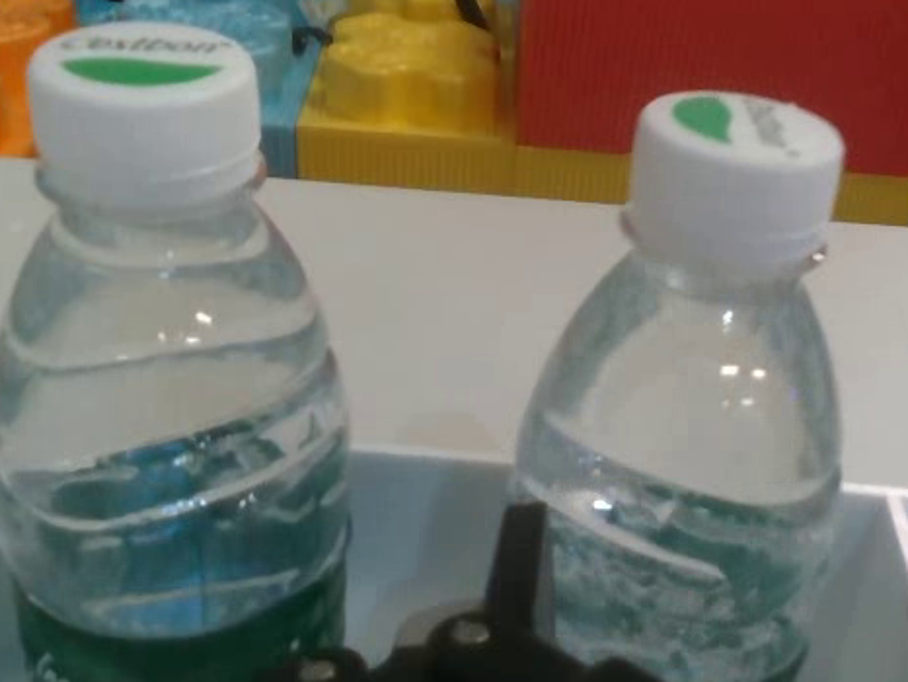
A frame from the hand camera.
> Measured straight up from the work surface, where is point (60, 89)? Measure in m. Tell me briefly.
Its height is 0.19 m.
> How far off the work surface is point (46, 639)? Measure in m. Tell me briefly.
It's 0.09 m up.
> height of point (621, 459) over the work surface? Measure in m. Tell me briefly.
Its height is 0.14 m.
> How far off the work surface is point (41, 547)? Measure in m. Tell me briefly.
Its height is 0.12 m.
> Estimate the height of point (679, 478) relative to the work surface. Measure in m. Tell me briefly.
Its height is 0.14 m.
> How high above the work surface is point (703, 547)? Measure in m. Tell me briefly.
It's 0.13 m up.
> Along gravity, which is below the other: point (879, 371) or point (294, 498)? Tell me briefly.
It's point (879, 371).
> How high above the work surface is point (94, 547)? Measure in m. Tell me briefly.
It's 0.12 m up.
